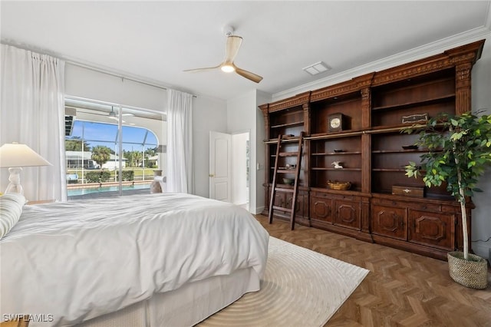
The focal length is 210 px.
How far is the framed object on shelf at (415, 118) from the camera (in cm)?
303.8
